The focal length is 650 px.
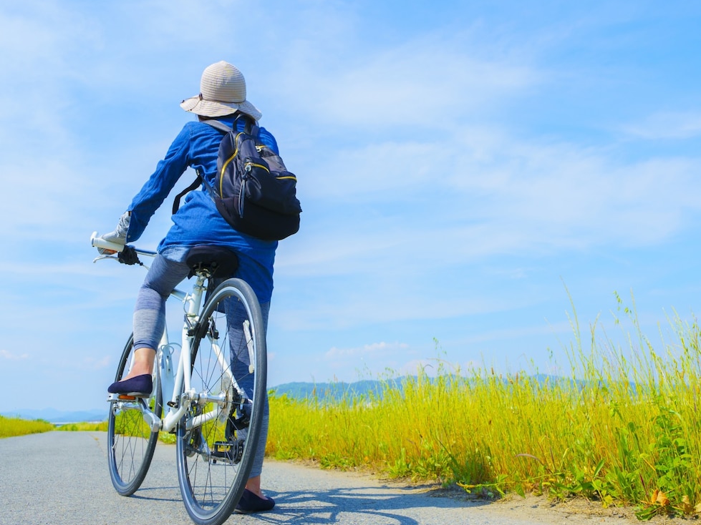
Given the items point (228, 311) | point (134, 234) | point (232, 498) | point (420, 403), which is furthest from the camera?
point (420, 403)

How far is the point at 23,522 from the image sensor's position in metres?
3.17

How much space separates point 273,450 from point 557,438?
14.7ft

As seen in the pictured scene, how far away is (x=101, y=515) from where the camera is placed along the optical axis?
11.1 feet

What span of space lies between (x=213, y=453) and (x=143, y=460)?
107 centimetres

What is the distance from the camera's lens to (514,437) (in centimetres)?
389

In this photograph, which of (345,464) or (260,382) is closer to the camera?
(260,382)

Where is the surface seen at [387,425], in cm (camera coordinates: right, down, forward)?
(31, 134, 531)

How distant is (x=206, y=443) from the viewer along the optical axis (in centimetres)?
324

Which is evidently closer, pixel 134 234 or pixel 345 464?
pixel 134 234

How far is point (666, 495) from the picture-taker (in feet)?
9.91

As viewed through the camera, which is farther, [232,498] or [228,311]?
[228,311]

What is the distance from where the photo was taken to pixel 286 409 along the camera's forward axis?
873cm

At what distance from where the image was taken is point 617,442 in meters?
3.36

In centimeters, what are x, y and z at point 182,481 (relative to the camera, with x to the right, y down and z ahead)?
(-85, 111, 330)

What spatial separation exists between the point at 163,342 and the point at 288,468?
8.98 ft

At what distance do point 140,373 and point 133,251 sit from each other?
0.93m

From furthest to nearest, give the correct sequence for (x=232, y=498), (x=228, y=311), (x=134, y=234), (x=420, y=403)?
(x=420, y=403)
(x=134, y=234)
(x=228, y=311)
(x=232, y=498)

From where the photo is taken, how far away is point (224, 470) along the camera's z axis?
315 centimetres

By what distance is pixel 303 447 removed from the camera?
6.86 metres

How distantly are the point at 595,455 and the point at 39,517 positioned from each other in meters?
2.91

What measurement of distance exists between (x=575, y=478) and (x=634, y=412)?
0.49 m

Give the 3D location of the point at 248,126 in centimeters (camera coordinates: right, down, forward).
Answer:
(-56, -75, 358)
